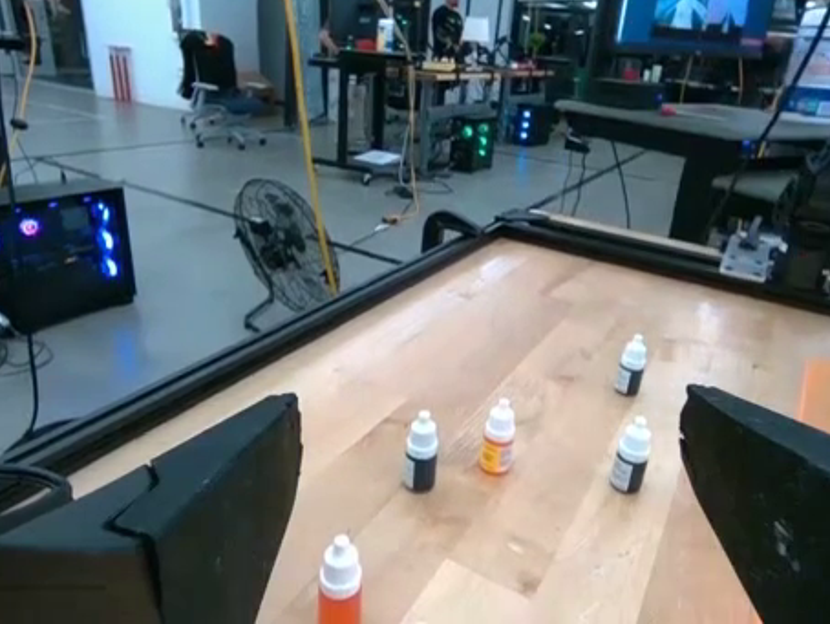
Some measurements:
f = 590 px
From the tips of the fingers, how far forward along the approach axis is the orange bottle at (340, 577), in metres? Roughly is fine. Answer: ~0.10 m.
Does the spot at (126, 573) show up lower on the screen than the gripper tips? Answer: Yes.
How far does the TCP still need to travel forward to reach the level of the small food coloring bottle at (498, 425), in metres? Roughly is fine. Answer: ~0.22 m.
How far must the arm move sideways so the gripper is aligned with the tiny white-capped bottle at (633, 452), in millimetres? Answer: 110 mm to the right.
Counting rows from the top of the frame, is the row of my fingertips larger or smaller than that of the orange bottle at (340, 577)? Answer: Smaller.
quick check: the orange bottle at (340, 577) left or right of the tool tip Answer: Left.
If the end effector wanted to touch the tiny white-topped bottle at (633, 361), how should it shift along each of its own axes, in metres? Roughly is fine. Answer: 0.14 m to the right; 0.15 m down; 0.32 m forward.
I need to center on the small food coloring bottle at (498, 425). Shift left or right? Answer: Right.
